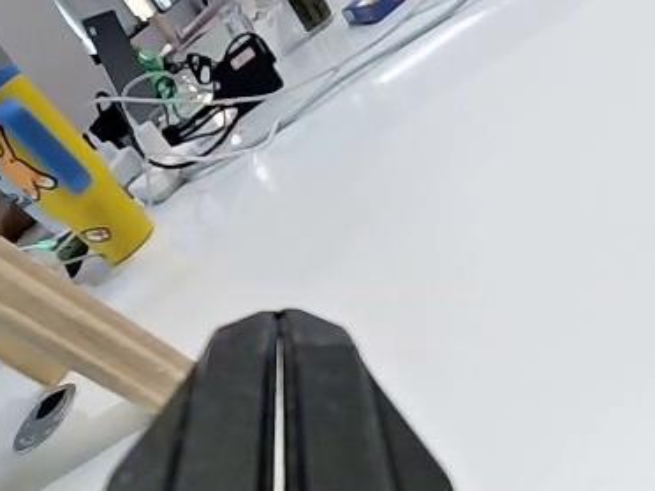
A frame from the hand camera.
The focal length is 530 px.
In the comparison between the surface at (578,259) and the surface at (175,234), the closer to the camera is the surface at (578,259).
From where the picture was taken, the surface at (222,175) is about 58.6 cm away.
Of the surface at (268,87) and the surface at (462,94), the camera is closer to the surface at (462,94).
